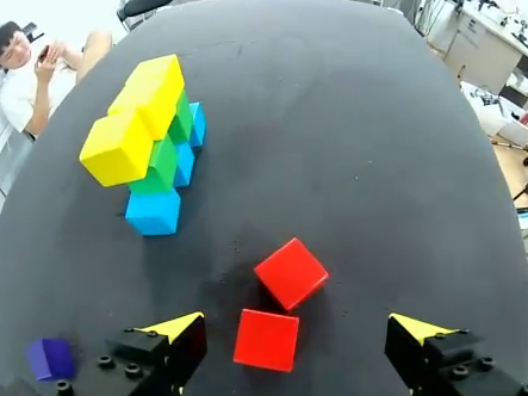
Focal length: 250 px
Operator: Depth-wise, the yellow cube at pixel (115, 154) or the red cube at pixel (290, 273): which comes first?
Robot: The yellow cube
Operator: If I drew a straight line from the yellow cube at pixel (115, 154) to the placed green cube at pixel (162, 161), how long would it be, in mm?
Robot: 40 millimeters
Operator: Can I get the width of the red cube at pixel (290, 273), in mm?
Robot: 31 millimeters
